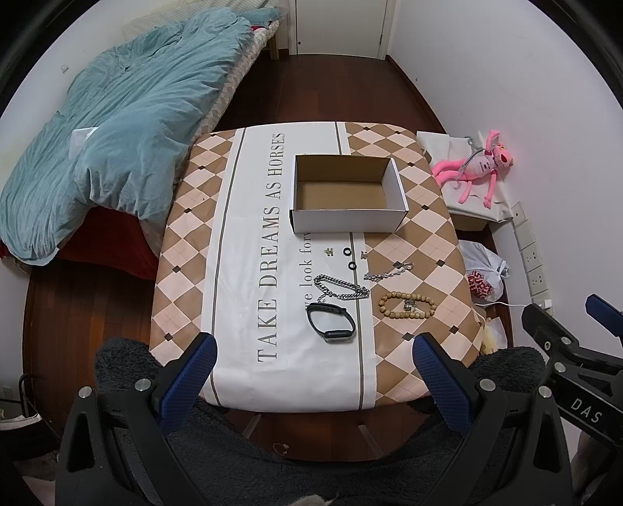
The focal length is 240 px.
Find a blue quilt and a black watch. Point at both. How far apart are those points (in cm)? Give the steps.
Blue quilt: at (148, 92), depth ~ 47.0 cm
Black watch: at (331, 336), depth ~ 33.6 cm
Offset in the image plane ~ 85.7 cm
Depth offset = 47.0 - 33.6 = 13.4 cm
Distance = sqrt(offset in the image plane**2 + depth offset**2) = sqrt(85.7**2 + 13.4**2) = 86.7 cm
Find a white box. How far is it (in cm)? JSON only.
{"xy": [340, 192], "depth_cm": 43.6}
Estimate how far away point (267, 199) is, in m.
0.430
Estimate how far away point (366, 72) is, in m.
1.496
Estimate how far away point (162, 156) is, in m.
0.376
